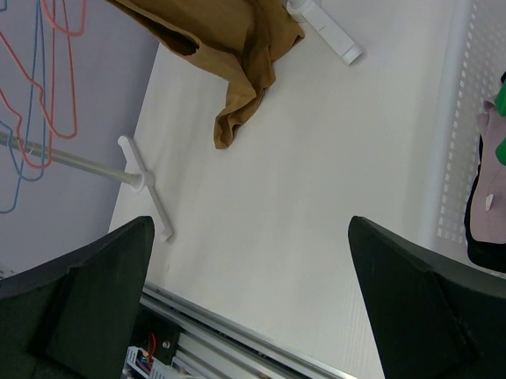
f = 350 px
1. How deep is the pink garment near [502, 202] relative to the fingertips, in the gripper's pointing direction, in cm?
To be level with the pink garment near [502, 202], the gripper must still advance 8.4 centimetres.
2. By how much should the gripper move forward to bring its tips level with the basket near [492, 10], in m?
Measured along the approach axis, the fingertips are short of the basket near [492, 10] by 0.276 metres.
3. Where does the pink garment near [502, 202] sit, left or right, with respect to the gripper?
To grasp the pink garment near [502, 202], the jaws have to slide right.
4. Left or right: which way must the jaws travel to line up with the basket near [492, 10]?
In the photo, the basket near [492, 10] is found to the right of the gripper.
